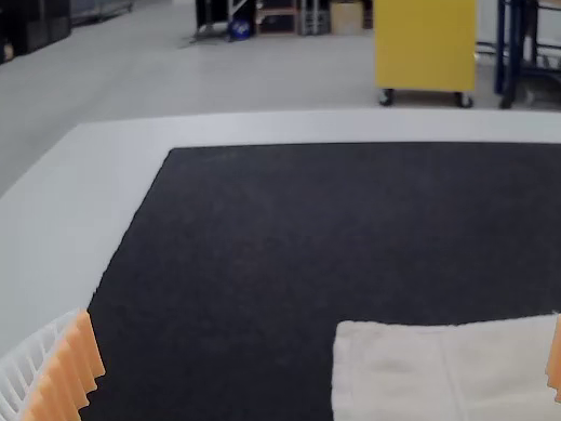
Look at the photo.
The real-world distance between the surface at 243,102 and the surface at 127,14 is approximately 5.17 metres.
From where the picture was taken, the surface at 376,5 is about 3.56 metres away.
The distance between the camera and the surface at 430,30 comes out to 3.55 metres.
The surface at 243,102 sits 3.91 metres from the camera.
The camera is separated from the surface at 77,43 by 6.69 metres.
Along the optical axis, the surface at 127,14 is offset behind the surface at 528,30 by 3.97 metres.
